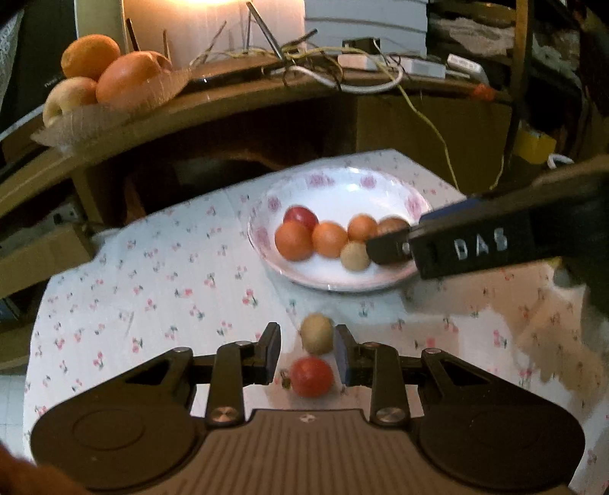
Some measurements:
**Question:** Camera-to-pixel (x=170, y=107) range? Tell me briefly.
**Answer:** 0.274 m from the camera.

**Question:** camera to pixel (x=296, y=296) distance pls
Tell me briefly.
**Answer:** About 0.239 m.

**Question:** Looking at this photo, what's the depth of the flowered cloth seen at (x=152, y=274)? Tell me briefly.
**Answer:** Roughly 0.265 m from the viewpoint.

**Question:** Checking: how far is pixel (x=382, y=315) from my camera right now? Tell me briefly.
**Answer:** I'd say 0.219 m.

**Question:** Which is further off, pixel (x=445, y=347) or pixel (x=499, y=103)? Tell me briefly.
**Answer:** Pixel (x=499, y=103) sits farther back.

**Question:** Please report the distance between the lens and pixel (x=148, y=329). Tell me briefly.
**Answer:** The depth is 0.218 m.

**Question:** If I'm looking through this camera, how far away is pixel (x=340, y=109)? Tell me briefly.
**Answer:** I'd estimate 0.403 m.

**Question:** dist pixel (x=340, y=109) to the flowered cloth seen at (x=152, y=274)? Tell me briefly.
**Answer:** roughly 0.364 m

